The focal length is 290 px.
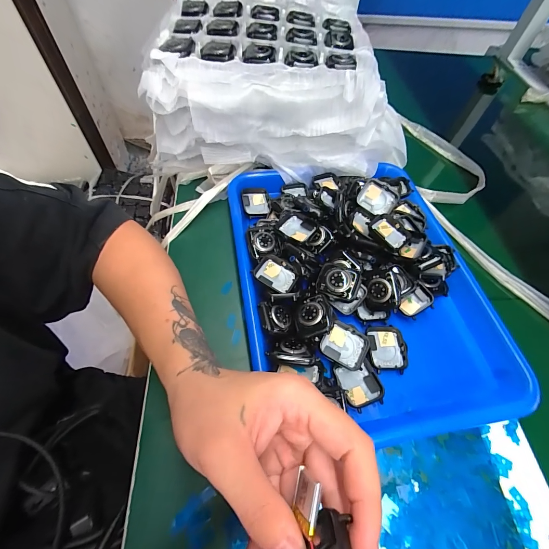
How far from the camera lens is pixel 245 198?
38.7 cm

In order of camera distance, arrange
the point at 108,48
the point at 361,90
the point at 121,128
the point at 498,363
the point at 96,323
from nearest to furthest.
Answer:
1. the point at 498,363
2. the point at 361,90
3. the point at 96,323
4. the point at 108,48
5. the point at 121,128

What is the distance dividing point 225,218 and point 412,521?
35.9cm

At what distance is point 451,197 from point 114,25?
1496mm

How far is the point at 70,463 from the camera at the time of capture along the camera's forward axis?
1.000 feet

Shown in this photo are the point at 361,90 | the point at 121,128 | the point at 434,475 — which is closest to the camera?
the point at 434,475

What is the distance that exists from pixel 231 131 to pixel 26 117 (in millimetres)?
1209

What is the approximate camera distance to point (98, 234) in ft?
0.917

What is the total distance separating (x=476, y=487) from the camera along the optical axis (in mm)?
240

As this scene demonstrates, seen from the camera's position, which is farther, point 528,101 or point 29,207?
point 528,101

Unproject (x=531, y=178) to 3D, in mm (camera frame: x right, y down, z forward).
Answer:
(586, -220, 659)

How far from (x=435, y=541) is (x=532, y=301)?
0.272 metres

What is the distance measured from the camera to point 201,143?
378mm

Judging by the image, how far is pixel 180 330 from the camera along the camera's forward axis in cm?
21.5

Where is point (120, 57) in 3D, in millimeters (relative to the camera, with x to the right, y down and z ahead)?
(-662, -930, 1240)

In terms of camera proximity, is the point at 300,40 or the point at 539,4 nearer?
the point at 300,40

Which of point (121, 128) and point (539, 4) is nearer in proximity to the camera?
point (539, 4)

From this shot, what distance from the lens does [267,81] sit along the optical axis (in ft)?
1.075

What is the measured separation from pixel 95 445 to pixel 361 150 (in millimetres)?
481

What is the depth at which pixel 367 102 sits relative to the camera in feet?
1.073

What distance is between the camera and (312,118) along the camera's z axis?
347 millimetres

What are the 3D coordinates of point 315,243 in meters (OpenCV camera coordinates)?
(0.049, -0.036, 0.341)

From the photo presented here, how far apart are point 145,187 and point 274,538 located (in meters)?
1.189
